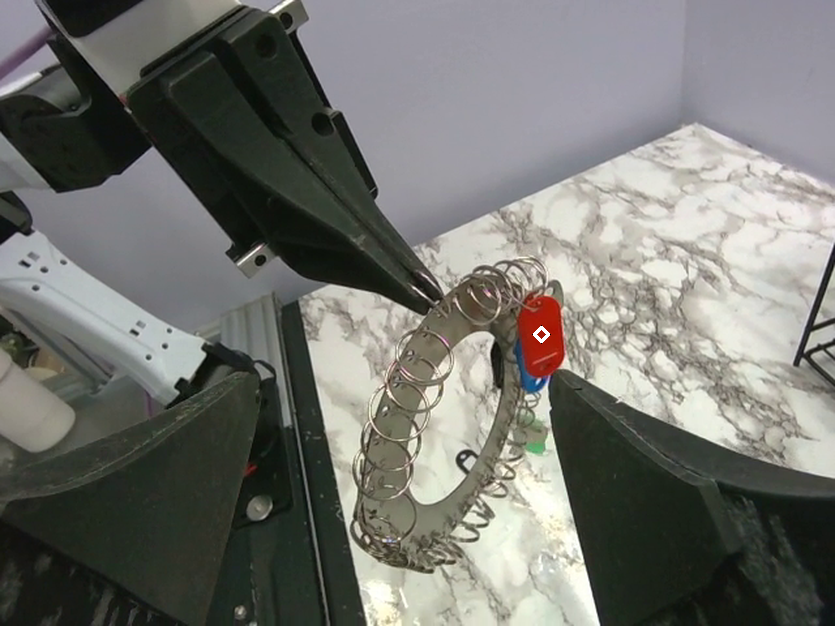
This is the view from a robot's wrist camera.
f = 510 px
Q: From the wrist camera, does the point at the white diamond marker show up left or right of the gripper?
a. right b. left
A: a. right
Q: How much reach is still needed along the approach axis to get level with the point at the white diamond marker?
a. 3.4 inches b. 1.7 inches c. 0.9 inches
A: b. 1.7 inches
